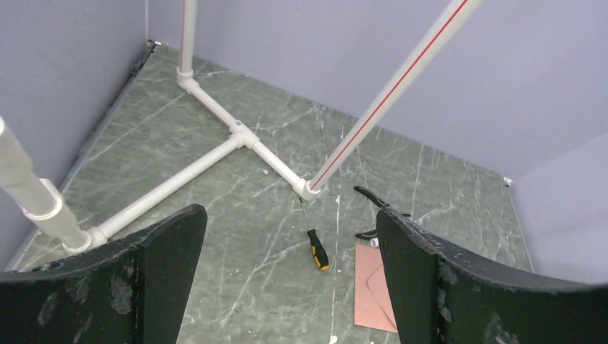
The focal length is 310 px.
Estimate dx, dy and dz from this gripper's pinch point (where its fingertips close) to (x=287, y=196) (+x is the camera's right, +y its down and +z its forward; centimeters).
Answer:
(-2.9, 3.2, 52.1)

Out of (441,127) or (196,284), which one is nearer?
(196,284)

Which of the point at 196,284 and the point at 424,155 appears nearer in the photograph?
the point at 196,284

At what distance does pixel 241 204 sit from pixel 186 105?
0.869ft

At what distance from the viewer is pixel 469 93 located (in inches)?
31.25

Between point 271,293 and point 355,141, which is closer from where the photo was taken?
point 355,141

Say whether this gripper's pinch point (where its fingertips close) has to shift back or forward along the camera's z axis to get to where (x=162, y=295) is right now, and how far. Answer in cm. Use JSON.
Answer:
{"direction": "back", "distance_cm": 4.7}

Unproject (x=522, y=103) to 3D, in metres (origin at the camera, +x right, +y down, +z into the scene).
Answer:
(0.572, -0.184, 0.799)

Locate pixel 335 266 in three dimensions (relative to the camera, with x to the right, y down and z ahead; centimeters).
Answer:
(6.5, 18.8, 63.1)

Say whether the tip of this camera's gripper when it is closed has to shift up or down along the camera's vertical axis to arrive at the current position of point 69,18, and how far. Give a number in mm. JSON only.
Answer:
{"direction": "up", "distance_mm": 234}

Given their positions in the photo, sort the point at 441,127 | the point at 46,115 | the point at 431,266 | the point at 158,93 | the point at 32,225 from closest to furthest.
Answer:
the point at 431,266
the point at 46,115
the point at 32,225
the point at 158,93
the point at 441,127

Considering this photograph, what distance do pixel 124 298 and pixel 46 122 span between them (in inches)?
19.63

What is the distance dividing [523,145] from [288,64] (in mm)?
737

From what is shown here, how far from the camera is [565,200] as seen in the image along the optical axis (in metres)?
0.88

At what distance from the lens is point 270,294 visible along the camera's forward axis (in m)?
0.56

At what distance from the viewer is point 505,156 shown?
3.164 feet

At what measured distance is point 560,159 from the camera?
926mm

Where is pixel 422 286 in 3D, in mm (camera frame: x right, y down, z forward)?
(35, 33, 91)

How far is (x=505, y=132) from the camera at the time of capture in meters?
0.89

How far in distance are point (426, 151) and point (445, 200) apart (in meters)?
0.16

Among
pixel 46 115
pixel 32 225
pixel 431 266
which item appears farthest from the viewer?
pixel 32 225

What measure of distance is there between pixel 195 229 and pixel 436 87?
80.3cm

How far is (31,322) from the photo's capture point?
0.182 feet

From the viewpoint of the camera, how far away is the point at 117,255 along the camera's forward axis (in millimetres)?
83

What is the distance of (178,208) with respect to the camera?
1.867 feet

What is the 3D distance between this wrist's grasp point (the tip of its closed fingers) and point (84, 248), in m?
0.43

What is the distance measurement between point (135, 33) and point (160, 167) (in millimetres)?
319
